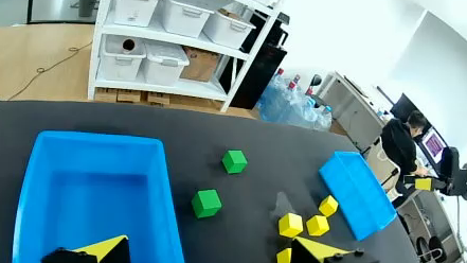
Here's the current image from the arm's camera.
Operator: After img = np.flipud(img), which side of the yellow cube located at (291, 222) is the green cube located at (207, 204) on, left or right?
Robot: Left.
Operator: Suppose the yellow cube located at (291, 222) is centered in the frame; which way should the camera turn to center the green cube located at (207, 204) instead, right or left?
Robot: Left.
